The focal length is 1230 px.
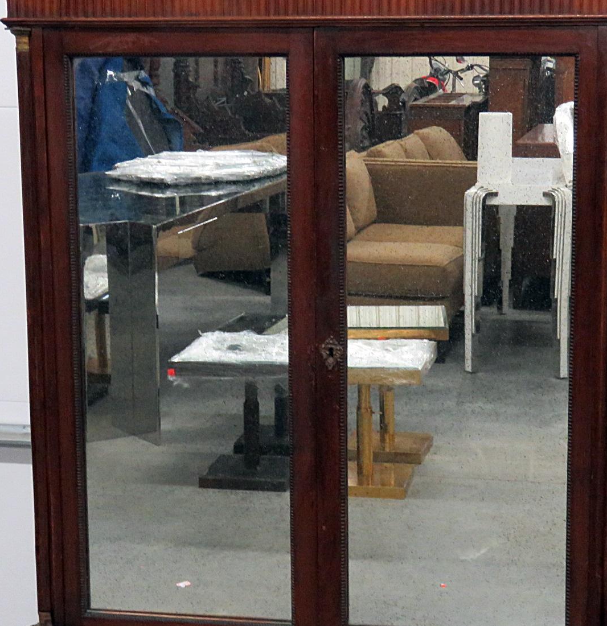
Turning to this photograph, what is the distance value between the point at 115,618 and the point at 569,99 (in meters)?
1.23

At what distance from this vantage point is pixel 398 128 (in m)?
2.02

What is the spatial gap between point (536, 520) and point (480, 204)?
553mm

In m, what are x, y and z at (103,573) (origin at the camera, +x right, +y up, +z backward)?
(-0.37, -0.48, -2.28)

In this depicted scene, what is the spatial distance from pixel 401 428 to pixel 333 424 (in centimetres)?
12

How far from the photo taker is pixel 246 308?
214 centimetres

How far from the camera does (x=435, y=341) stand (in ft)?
6.88

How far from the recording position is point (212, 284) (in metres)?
2.15

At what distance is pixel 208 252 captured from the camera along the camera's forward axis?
2.14 meters

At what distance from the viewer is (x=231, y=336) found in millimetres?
2160

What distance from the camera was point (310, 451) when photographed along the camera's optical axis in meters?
2.16

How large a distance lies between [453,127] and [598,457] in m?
0.60

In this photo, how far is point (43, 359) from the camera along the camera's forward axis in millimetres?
2223

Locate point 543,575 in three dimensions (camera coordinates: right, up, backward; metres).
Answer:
(0.41, -0.45, -2.11)

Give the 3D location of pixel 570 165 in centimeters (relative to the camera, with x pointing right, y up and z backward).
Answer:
(43, 24, -198)

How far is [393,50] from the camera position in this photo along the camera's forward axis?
2.00m

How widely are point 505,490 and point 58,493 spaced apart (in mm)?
810

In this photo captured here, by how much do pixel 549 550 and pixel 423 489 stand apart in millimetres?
239
